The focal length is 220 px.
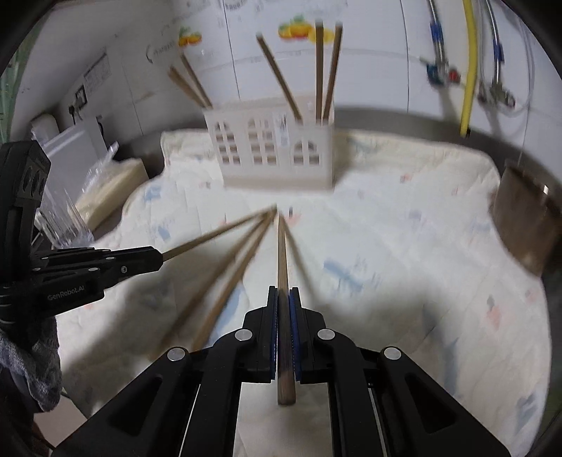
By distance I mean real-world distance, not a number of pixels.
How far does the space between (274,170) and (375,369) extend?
11.55 inches

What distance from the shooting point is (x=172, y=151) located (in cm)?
44.1

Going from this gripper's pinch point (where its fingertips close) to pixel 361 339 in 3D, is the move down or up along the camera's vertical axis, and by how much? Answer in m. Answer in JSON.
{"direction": "down", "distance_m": 0.044}

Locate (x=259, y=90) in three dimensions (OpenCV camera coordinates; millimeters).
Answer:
(-40, -292, 353)

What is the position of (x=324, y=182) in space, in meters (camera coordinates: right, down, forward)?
(0.065, -0.082, 0.307)

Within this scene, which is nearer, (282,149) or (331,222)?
(331,222)

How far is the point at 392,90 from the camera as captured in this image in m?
0.284

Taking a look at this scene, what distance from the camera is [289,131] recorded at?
262mm

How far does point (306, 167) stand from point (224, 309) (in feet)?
0.717

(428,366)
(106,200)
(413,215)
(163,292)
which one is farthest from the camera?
(106,200)

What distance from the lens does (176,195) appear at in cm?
37.2

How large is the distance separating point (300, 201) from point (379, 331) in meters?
0.207

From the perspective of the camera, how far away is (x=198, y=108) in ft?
1.322

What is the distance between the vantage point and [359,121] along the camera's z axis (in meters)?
0.326

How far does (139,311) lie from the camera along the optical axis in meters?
0.192

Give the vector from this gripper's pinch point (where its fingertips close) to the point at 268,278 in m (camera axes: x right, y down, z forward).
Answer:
(-0.013, 0.003, 0.082)

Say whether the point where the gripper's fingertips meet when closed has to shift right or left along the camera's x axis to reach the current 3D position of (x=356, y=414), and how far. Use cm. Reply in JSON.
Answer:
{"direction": "right", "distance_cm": 1.9}

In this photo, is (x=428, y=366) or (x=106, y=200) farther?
(x=106, y=200)

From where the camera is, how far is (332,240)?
0.785 ft

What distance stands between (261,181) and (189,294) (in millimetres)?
205

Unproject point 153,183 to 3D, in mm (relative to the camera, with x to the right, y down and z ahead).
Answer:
(-277, -120, 402)

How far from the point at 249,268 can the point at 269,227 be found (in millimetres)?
66

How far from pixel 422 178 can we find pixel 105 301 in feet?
1.723

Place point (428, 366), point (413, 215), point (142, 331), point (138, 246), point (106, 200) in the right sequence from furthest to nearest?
1. point (106, 200)
2. point (138, 246)
3. point (413, 215)
4. point (142, 331)
5. point (428, 366)

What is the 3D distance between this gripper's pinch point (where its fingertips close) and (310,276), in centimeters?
8.3

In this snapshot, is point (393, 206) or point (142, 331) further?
point (393, 206)

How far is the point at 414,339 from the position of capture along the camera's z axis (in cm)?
13.9
